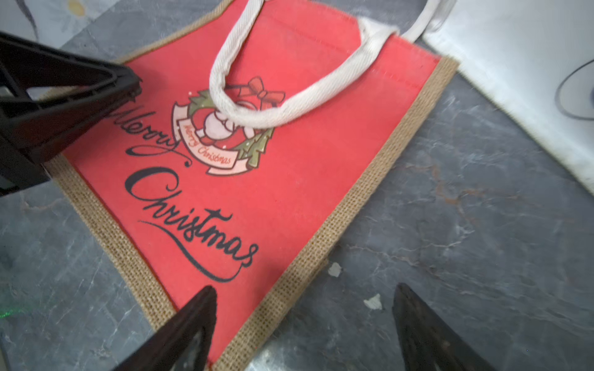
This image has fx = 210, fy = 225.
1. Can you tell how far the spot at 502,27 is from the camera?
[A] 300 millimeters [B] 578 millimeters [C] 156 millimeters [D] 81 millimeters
[C] 156 millimeters
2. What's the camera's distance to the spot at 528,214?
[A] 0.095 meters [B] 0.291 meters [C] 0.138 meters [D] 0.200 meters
[C] 0.138 meters
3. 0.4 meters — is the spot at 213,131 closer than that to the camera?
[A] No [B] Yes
[B] Yes
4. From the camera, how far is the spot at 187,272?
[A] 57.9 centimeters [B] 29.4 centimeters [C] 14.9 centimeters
[C] 14.9 centimeters
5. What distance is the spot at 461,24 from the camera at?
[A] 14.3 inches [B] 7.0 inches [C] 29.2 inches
[B] 7.0 inches
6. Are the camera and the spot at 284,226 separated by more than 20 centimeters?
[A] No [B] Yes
[A] No
